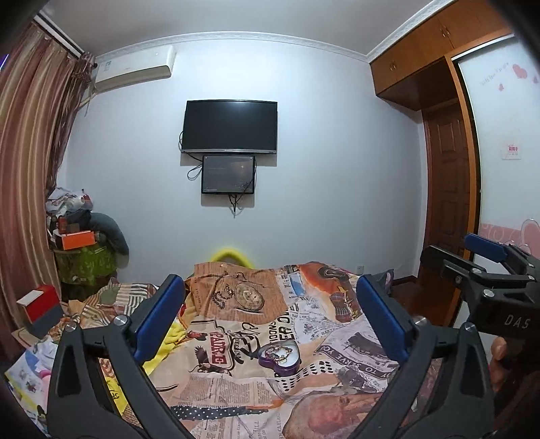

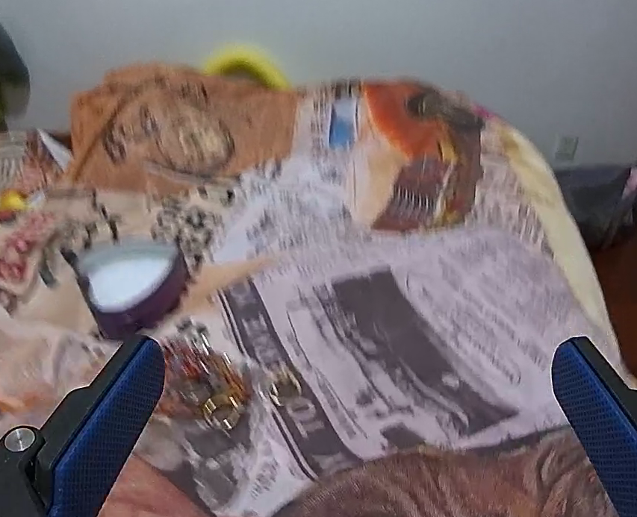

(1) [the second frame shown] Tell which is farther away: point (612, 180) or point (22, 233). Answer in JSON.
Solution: {"answer": "point (612, 180)"}
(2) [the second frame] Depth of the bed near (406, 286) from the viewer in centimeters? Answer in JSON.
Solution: {"answer_cm": 37}
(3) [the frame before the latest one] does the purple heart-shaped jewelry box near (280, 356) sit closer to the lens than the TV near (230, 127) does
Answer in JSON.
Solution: {"answer": true}
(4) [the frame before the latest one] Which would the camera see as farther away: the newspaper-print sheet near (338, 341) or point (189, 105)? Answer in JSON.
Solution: {"answer": "point (189, 105)"}
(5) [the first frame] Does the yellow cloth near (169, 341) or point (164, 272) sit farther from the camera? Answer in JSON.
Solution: {"answer": "point (164, 272)"}
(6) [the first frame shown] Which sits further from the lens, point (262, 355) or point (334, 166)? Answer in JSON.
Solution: {"answer": "point (334, 166)"}
